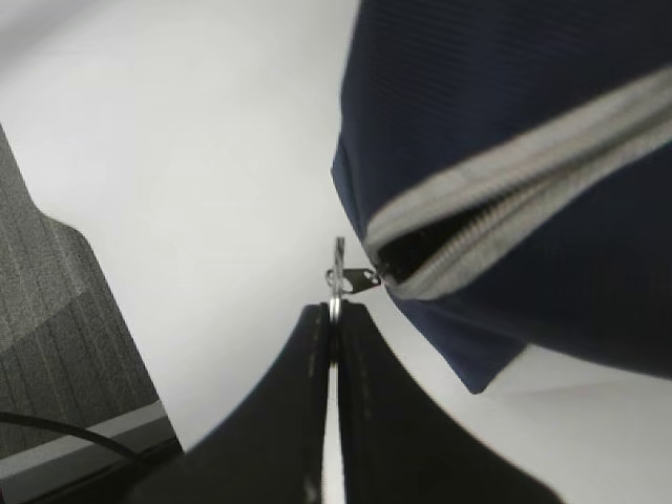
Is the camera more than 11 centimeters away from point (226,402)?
Yes
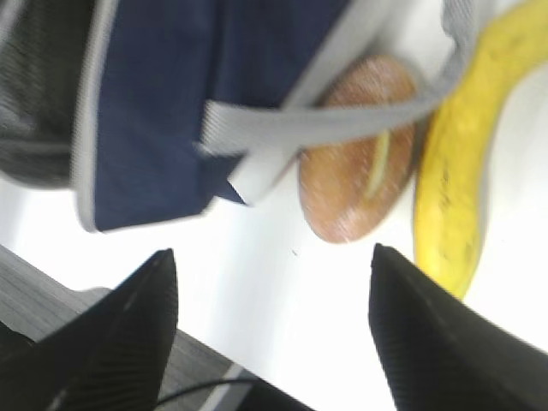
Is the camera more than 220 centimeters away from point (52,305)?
No
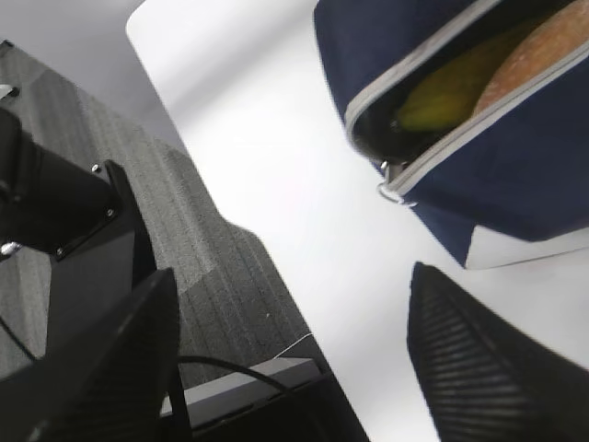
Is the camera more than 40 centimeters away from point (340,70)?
No
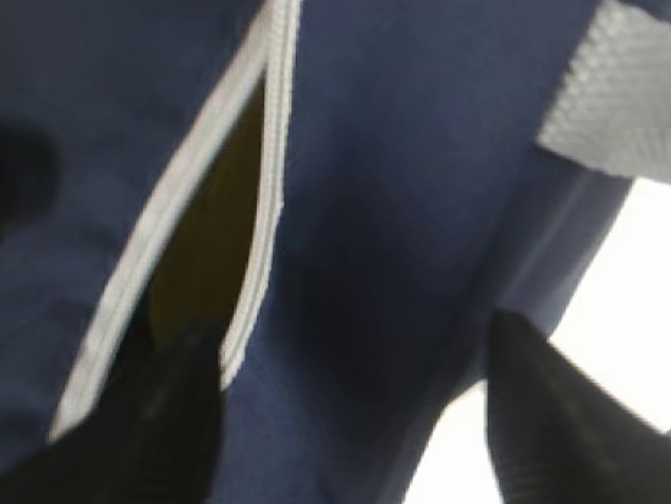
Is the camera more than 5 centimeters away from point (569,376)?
Yes
